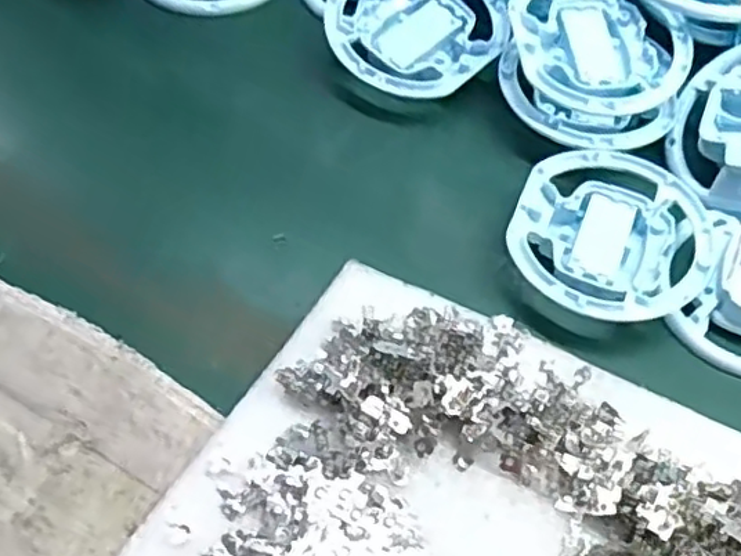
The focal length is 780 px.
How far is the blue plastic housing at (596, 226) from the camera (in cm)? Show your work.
Opposite edges: (505, 233), (711, 233)
True size ≈ 10.5 cm
Apparent size = 711 − 505 = 206 px
Depth = focal length × true size ÷ apparent size = 780 × 10.5 ÷ 206 = 39.8 cm
